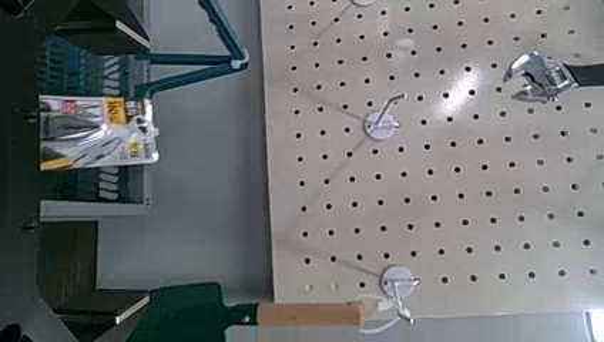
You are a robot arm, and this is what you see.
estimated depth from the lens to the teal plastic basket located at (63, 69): 33 centimetres
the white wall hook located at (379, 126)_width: 3 centimetres
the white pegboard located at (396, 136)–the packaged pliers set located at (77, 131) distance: 32 centimetres
